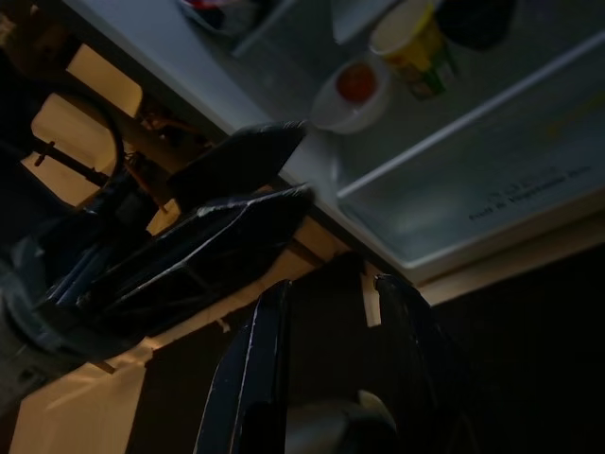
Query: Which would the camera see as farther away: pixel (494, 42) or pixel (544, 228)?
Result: Pixel (544, 228)
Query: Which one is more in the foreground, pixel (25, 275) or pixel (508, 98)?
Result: Pixel (25, 275)
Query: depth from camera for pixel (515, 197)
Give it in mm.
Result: 543 millimetres
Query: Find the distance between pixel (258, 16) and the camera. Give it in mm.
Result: 455 millimetres
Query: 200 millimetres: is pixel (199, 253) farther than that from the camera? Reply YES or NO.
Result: NO
